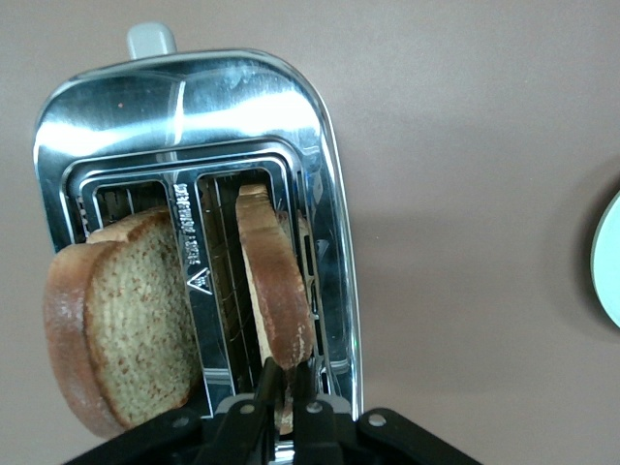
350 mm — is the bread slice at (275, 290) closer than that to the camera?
yes
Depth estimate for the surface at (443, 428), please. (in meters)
0.414 m
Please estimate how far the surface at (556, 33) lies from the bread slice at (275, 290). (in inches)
13.5 in
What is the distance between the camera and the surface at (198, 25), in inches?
13.0 in
